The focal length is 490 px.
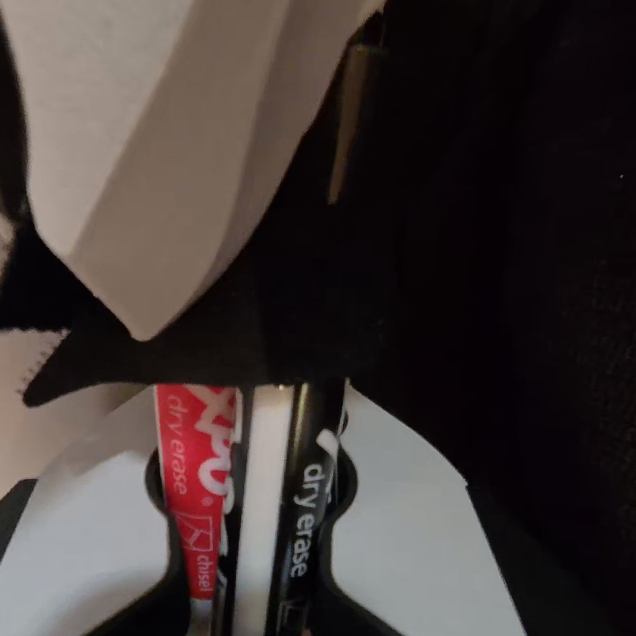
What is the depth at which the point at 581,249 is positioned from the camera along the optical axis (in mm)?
192

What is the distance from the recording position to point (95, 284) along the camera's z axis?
0.054 metres

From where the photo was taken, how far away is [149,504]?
0.259 feet

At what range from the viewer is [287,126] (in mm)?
46

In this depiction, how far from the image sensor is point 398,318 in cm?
26.6

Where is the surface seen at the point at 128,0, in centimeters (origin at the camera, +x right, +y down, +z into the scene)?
(-1.2, -1.9, 3.4)

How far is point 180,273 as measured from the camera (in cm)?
5.3

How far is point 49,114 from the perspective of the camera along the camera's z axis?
0.041 meters

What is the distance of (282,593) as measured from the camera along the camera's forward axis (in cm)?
7.9

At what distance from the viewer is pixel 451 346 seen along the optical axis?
0.254 metres

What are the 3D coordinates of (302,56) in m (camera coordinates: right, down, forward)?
(-0.002, -0.018, 0.041)
